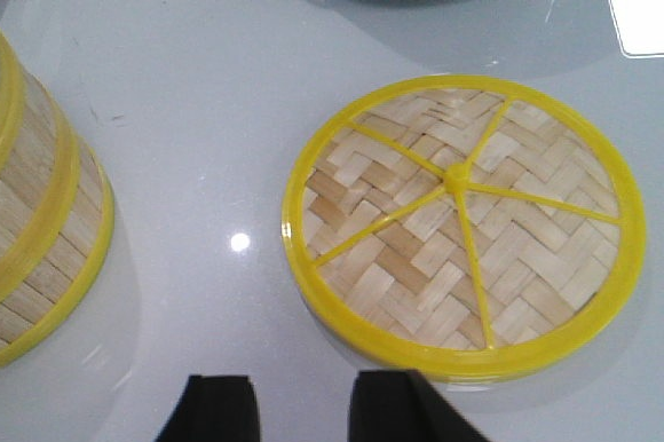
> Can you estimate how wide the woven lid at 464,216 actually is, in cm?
roughly 21.7 centimetres
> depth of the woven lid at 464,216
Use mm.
The woven lid at 464,216 sits about 332 millimetres away.
